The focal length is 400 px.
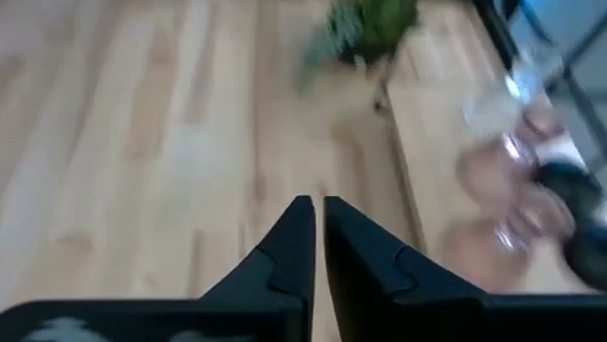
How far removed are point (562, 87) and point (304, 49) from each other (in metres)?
1.811

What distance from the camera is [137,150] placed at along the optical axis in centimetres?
41.7

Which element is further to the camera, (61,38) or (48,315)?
(61,38)

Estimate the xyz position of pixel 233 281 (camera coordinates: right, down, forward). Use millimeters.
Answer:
(-11, 17, 63)

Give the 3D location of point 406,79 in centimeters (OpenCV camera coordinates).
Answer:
(13.5, -12.2, 53.0)

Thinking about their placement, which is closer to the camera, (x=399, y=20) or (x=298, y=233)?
(x=298, y=233)

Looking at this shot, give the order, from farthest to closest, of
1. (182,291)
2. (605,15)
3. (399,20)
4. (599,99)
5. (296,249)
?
(605,15), (599,99), (399,20), (182,291), (296,249)

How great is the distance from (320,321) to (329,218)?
0.911 feet

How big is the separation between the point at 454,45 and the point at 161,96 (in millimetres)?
415

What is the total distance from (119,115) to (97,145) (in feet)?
0.145

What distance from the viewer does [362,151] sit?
45.4 cm

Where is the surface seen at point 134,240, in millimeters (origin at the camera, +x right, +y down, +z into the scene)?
(-155, 64, 364)

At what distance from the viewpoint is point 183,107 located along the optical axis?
0.457 metres

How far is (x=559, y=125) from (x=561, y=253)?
117mm

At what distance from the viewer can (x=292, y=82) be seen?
501 mm

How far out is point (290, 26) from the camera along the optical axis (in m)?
0.564

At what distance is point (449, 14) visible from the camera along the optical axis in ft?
2.054

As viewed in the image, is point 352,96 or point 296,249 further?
point 352,96

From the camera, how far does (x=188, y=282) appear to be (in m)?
0.350

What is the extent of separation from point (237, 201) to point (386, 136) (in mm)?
190

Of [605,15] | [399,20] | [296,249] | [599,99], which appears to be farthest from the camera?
[605,15]

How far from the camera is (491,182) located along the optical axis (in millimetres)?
395

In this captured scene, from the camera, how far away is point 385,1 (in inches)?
17.31
